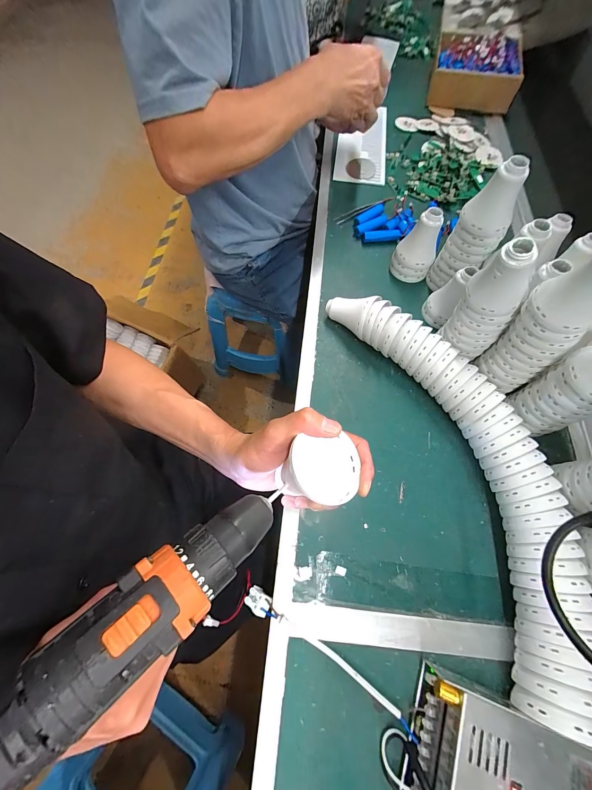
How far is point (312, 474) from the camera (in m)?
0.242
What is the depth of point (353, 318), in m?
0.434
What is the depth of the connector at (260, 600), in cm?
34.2
